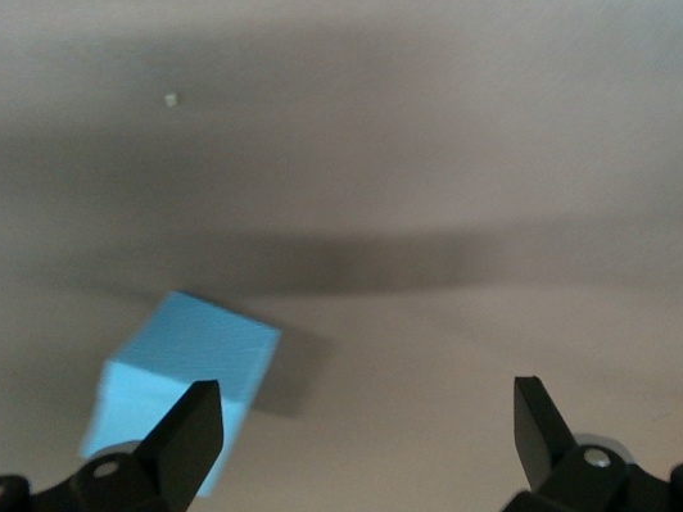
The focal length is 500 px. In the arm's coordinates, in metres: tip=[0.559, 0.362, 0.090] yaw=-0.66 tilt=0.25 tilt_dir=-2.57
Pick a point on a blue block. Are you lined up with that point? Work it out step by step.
Blue block: pixel (190, 341)
Spot straight below the gripper: (392, 263)
Gap right in the picture ~ -0.094 m
Gap up in the picture ~ -0.029 m
Picture right, in the arm's axes = (cos(yaw), sin(yaw)) = (cos(-0.66), sin(-0.66)) = (0.790, -0.613)
Picture up, in the arm's axes = (-sin(yaw), cos(yaw)) = (0.613, 0.790)
Move = gap right * picture right + gap up * picture up = -0.094 * (0.790, -0.613) + (-0.029) * (0.613, 0.790) = (-0.092, 0.035) m
Goal = tip + move = (0.559, 0.362) + (-0.092, 0.035) = (0.467, 0.397) m
Distance to move = sqrt((-0.092)**2 + 0.035**2) = 0.098 m
Lined up (within 0.02 m)? 0.098 >= 0.02, so no
